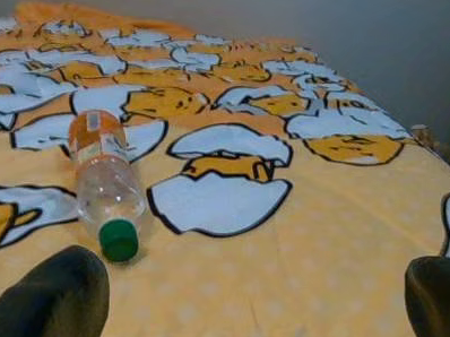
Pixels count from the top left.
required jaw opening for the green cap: 2.5 cm
